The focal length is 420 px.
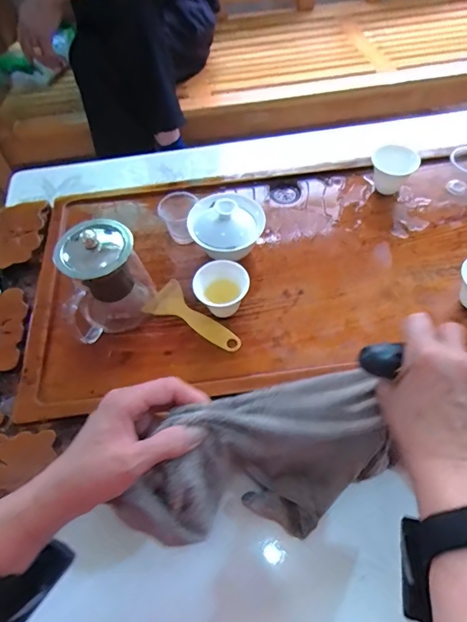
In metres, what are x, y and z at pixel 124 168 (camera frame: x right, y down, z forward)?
(-0.173, -0.227, 0.674)

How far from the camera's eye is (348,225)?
55.0cm

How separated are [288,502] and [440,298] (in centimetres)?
28.2

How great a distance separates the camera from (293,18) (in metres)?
1.33

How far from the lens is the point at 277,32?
1264mm

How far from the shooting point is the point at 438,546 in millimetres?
270

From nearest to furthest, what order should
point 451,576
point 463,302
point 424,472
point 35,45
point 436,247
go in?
point 451,576, point 424,472, point 463,302, point 436,247, point 35,45

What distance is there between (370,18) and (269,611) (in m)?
1.58

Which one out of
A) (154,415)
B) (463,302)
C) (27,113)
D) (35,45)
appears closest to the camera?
(154,415)

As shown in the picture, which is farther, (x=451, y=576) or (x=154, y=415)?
(x=154, y=415)

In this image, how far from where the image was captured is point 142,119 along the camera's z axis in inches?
36.60

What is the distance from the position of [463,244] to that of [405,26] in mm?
1130

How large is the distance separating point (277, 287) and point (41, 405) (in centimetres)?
28.4

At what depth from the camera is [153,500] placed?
0.32m

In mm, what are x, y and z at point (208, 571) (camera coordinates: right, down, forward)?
(-23, 248, 395)

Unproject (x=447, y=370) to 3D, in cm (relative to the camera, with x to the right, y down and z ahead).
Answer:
(16.4, 4.6, 31.7)

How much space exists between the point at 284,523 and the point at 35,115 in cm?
96.3

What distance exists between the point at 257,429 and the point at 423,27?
145.2 centimetres

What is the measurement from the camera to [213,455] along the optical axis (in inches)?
13.11

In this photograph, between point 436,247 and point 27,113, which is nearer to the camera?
point 436,247

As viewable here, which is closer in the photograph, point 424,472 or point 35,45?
point 424,472

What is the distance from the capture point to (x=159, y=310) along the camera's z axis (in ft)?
1.57

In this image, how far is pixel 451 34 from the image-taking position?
1.23m
